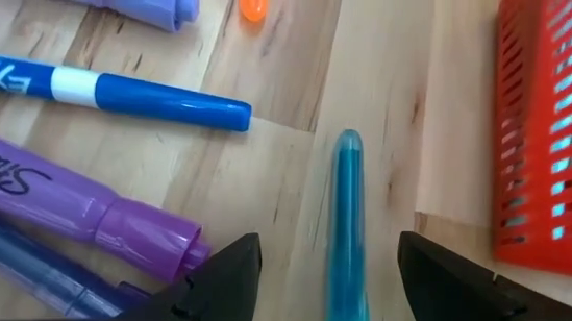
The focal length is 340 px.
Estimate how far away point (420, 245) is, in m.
0.092
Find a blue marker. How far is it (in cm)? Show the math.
Pixel: (119, 92)
Opposite edges: (101, 109), (108, 73)
Apparent size = sqrt((108 - 101)**2 + (109 - 73)**2) = 37 px
True size ~ 1.0 cm
Distance from the camera = focal length * true size / apparent size = 340 * 1.0 / 37 = 9.2 cm
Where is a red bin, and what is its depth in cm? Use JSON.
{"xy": [561, 137], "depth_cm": 9.7}
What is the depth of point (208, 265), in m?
0.080
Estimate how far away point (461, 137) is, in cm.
13.4
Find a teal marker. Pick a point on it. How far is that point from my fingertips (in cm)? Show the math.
Where the fingertips would meet: at (334, 244), depth ~ 10.9 cm
Teal marker: at (349, 250), depth ~ 10.0 cm
Ahead = object depth - fingertip depth = 10.0 - 10.9 = -0.9 cm
Right of the fingertips ~ 0.4 cm
Down from the fingertips ~ 0.1 cm
Straight-line distance = sqrt(ahead**2 + right**2 + down**2) = sqrt((-0.9)**2 + 0.4**2 + 0.1**2) = 1.0 cm
